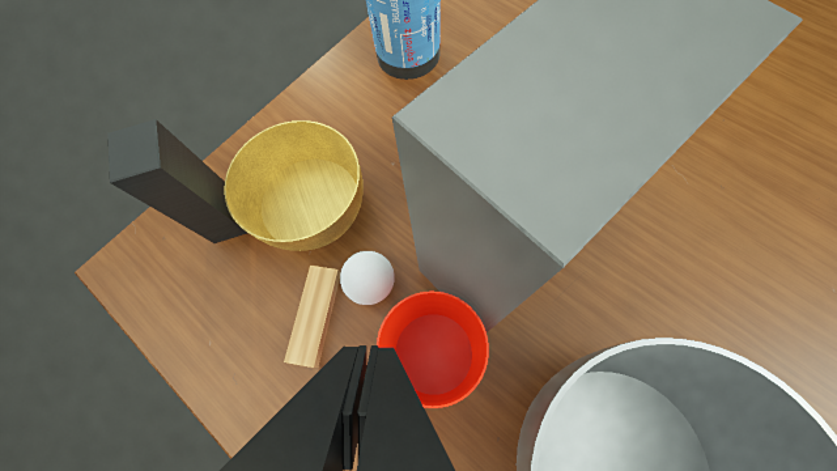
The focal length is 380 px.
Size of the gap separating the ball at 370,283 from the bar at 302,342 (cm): 0.8
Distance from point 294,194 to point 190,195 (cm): 9.1
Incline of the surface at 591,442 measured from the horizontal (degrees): 0
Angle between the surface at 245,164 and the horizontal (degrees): 86
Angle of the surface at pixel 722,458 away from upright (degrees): 17
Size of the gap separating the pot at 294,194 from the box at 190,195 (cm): 0.5
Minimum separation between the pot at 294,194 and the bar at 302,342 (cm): 1.2
